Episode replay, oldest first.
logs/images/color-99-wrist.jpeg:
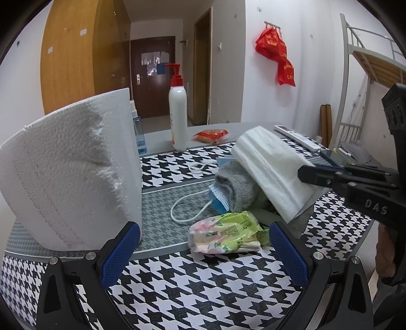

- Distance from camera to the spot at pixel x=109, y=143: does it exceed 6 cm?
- yes
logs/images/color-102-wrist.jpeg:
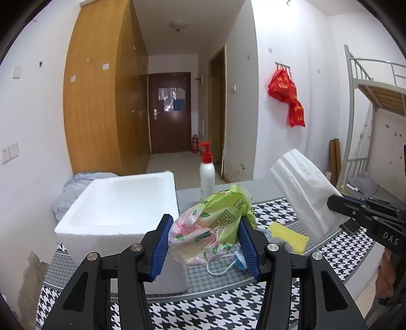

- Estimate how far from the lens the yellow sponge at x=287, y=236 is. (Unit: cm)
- about 32.1 cm
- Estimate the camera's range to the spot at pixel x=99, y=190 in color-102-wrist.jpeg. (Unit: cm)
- about 26.4 cm
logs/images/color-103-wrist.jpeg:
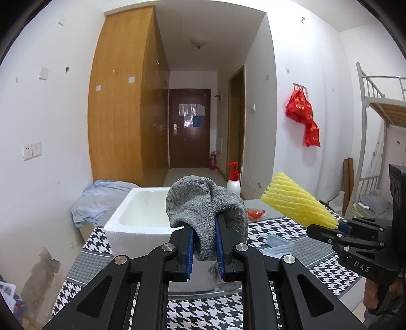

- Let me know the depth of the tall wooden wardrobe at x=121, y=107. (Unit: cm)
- about 118.8 cm
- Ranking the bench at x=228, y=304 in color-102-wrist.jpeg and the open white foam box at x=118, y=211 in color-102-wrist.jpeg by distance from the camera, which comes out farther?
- the open white foam box
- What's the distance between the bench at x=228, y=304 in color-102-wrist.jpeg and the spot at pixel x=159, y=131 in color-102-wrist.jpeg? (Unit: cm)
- about 384.5 cm
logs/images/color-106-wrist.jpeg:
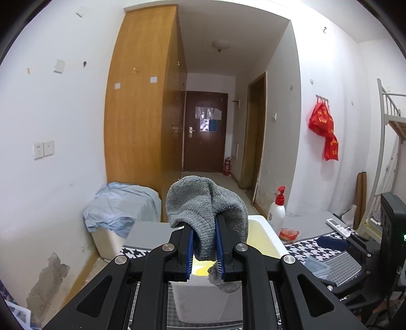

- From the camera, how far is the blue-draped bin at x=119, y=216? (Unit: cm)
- about 96.3 cm
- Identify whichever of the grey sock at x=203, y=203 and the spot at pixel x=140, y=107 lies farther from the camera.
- the spot at pixel x=140, y=107
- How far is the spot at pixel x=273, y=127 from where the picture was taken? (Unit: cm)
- about 178.1 cm
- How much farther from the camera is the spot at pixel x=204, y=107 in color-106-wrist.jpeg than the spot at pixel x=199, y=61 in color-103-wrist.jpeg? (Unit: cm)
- 83.2 cm
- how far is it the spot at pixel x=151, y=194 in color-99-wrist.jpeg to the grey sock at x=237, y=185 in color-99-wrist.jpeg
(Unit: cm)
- about 13.8 cm
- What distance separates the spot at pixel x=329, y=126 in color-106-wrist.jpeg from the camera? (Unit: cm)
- about 109.8 cm
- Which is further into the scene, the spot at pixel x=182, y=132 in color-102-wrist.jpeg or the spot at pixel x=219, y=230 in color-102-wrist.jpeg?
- the spot at pixel x=182, y=132 in color-102-wrist.jpeg
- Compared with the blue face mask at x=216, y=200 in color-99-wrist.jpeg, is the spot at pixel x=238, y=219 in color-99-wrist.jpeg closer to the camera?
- yes
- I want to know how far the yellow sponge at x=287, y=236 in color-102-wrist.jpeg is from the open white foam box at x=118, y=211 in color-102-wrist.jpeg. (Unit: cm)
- about 39.6 cm
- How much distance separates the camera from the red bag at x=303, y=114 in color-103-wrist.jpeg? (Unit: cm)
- about 119.7 cm
